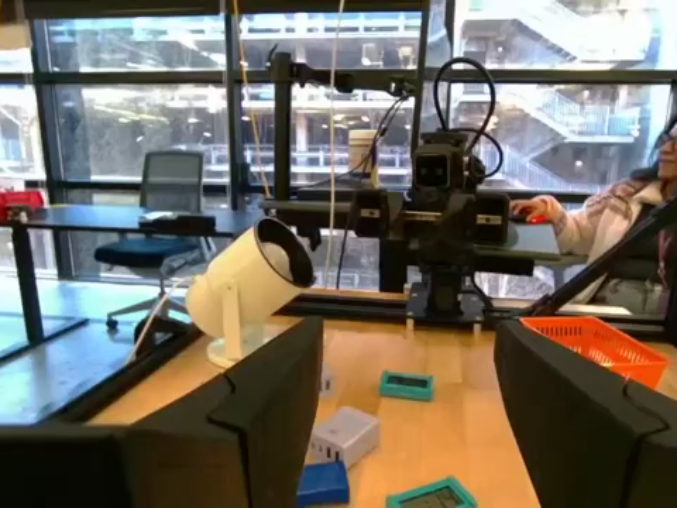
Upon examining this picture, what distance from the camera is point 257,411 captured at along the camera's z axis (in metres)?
0.06

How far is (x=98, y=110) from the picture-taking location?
11.891 ft

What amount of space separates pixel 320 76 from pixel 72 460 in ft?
4.38

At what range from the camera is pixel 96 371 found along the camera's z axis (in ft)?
8.08

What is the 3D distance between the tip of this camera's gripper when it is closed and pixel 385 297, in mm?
795

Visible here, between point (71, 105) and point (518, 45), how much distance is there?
3.37 m

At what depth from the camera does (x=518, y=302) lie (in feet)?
2.69

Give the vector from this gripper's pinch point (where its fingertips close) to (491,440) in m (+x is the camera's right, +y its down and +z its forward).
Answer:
(0.134, 0.164, 0.329)

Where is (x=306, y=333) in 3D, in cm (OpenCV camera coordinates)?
(-0.6, 1.7, 9.5)

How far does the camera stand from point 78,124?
3.67 meters

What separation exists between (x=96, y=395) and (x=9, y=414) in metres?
2.04

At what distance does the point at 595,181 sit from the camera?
319.2 centimetres

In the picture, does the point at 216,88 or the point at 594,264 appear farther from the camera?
the point at 216,88

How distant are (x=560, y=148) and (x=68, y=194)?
12.523 ft

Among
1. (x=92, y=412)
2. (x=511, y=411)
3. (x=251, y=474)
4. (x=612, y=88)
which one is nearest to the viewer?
(x=251, y=474)

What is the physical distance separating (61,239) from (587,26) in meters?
4.19

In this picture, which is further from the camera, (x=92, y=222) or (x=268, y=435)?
(x=92, y=222)

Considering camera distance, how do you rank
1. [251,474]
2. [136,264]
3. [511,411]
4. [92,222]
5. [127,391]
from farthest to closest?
[136,264] > [92,222] > [127,391] > [511,411] > [251,474]

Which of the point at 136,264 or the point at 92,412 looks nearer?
the point at 92,412

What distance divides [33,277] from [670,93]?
423.2cm

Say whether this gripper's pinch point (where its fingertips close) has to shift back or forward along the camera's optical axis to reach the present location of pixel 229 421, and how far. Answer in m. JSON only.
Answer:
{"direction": "back", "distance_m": 0.048}

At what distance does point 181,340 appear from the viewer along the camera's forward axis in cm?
65.4

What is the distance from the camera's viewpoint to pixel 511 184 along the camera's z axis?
10.796 feet

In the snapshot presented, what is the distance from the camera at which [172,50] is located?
342.4cm

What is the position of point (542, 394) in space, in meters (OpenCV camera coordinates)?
(0.037, 0.025, 0.080)

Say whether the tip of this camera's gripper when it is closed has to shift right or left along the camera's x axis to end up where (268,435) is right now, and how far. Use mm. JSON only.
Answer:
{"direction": "left", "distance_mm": 27}

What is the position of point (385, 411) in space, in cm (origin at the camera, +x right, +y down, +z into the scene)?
(5.2, 17.1, 49.3)
